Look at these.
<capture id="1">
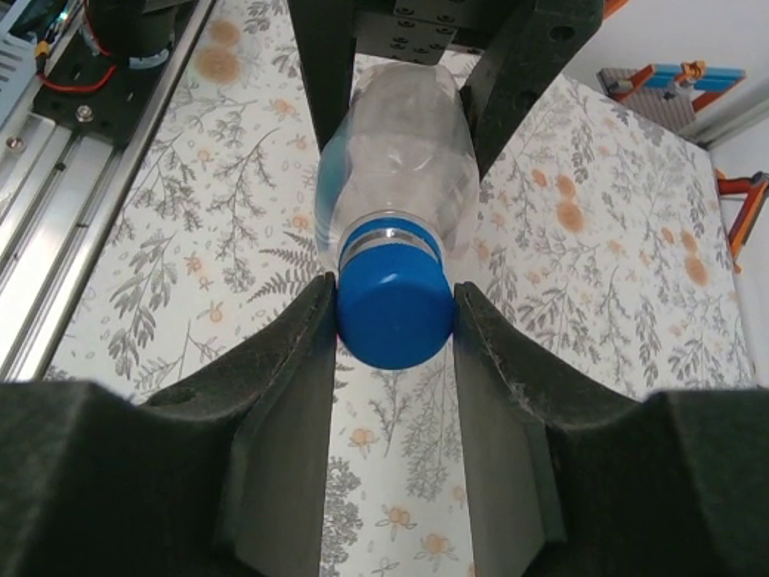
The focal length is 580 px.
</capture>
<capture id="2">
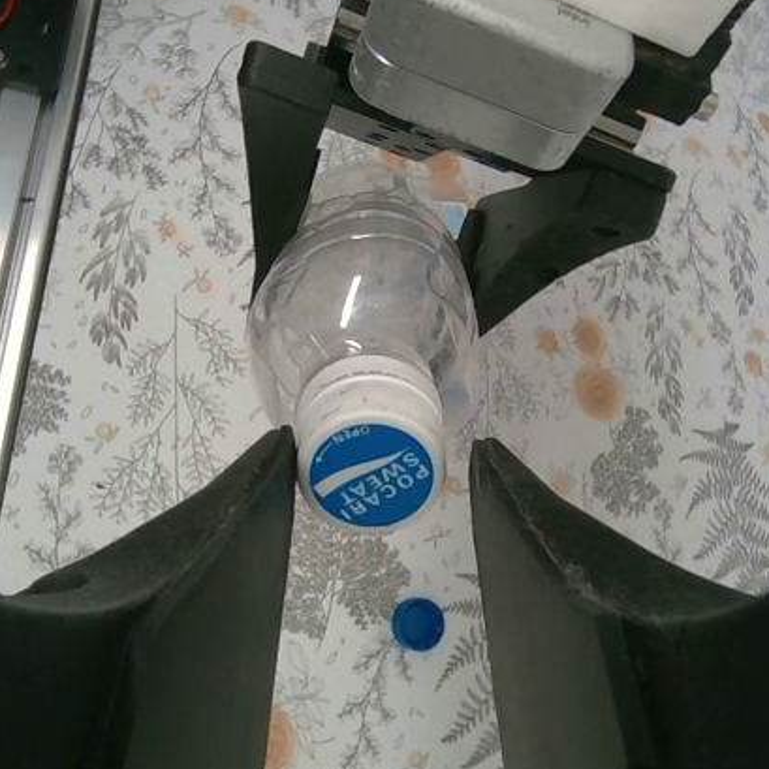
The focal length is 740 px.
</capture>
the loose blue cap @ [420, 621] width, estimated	1.3 inches
